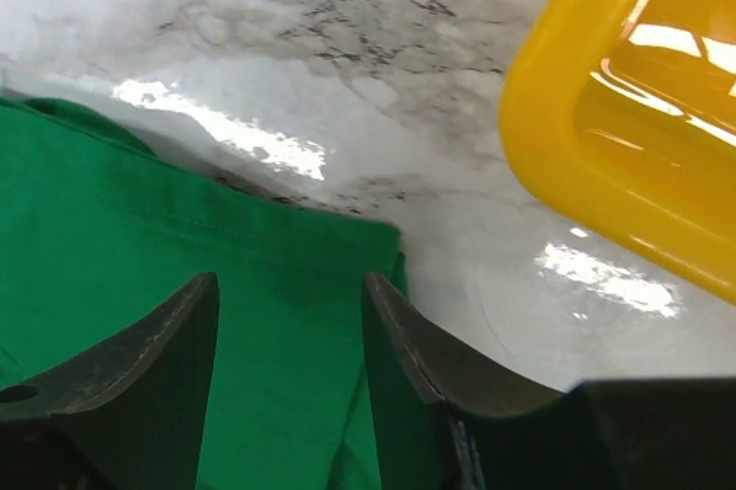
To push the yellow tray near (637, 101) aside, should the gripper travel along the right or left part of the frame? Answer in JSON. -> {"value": "right"}
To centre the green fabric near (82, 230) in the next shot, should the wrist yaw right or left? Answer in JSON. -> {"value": "left"}
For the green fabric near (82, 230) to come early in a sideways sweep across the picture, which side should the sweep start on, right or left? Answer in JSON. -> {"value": "left"}
